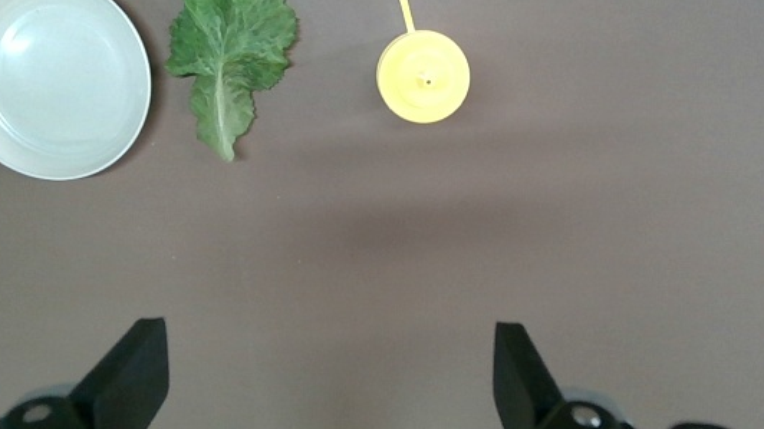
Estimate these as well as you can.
In the camera image, which one lacks the other on its left side: the lettuce or the bottle at (425, 75)? the lettuce
Which direction, right or left, must x grow across the image so that the lettuce gets a smaller x than the bottle at (425, 75)? right
